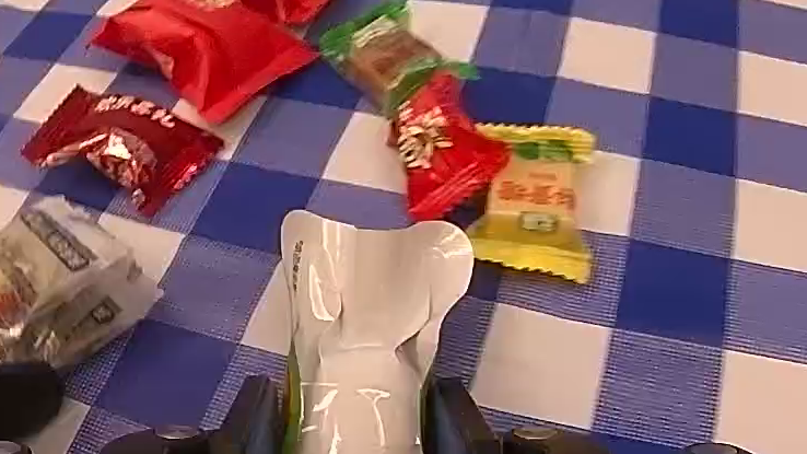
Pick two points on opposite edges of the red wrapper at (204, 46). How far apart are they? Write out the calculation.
True size ≈ 3.3 cm
Edge pixels: (175, 89), (236, 0)
Size in the image = √((236 − 175)² + (89 − 0)²) = 108 px
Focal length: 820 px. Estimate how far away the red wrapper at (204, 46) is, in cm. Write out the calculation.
Distance = focal length × true size / size in the image = 820 × 3.3 / 108 = 25.1 cm
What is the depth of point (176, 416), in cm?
18.1
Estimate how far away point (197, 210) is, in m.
0.221
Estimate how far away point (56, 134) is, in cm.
23.1
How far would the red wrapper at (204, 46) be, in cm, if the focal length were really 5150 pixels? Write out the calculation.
Distance = focal length × true size / size in the image = 5150 × 3.3 / 108 = 157.4 cm
